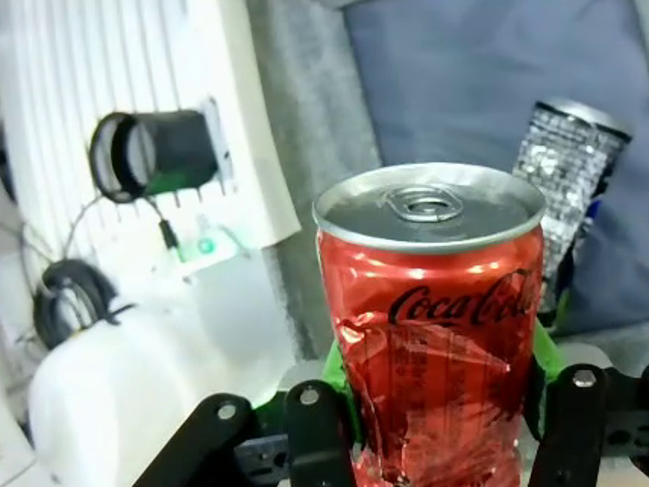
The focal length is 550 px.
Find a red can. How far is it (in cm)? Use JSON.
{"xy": [431, 248], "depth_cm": 10.1}
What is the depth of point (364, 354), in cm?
11.2
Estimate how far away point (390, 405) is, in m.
0.11
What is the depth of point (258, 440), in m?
0.10
